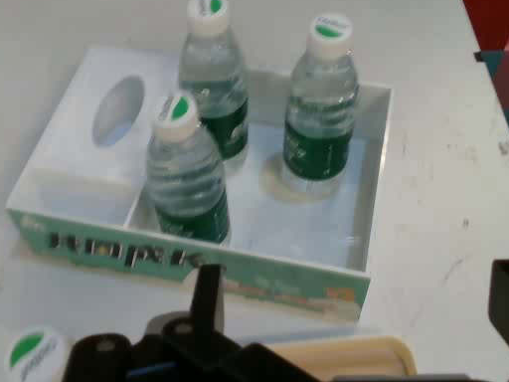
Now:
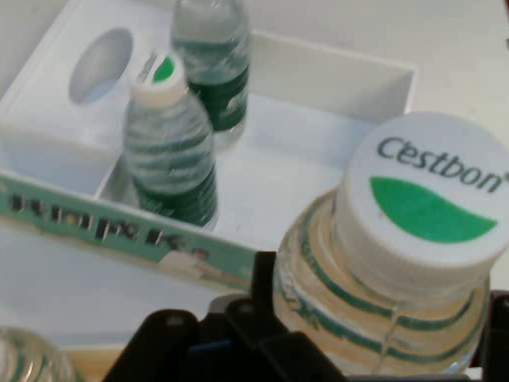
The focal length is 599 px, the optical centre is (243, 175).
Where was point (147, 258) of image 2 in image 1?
[171, 278]
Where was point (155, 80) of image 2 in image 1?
[173, 117]
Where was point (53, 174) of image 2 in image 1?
[82, 211]
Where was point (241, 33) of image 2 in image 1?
[239, 71]
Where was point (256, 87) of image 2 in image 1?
[255, 117]
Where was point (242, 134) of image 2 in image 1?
[245, 160]
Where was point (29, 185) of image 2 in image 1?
[66, 222]
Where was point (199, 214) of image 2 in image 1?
[215, 233]
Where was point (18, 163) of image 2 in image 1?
[50, 205]
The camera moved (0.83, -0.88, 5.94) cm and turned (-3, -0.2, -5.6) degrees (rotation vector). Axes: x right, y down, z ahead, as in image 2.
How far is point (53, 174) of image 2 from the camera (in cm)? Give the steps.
Match in image 1: (82, 211)
Lens distortion: small
With the camera's turn undone = (82, 211) rotated by (3, 0.2, 5.6) degrees = (83, 164)
Shift in x = 83 - 53 = 30 px
Pixels from centre = 83 - 243 = -160 px
Depth = (focal length * move right - pixels from centre * move ahead) / shift = (599 * 0.83 - (-160) * 5.94) / 30 = (497.17 - (-950.4)) / 30 = 1447.57 / 30 = 48.3 cm
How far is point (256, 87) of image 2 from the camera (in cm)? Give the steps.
Match in image 1: (255, 117)
Lens distortion: small
With the camera's turn undone = (255, 117) rotated by (3, 0.2, 5.6) degrees = (264, 87)
Shift in x = 264 - 256 = 8 px, too small to triangulate
Depth by eye ≈ 56.0 cm
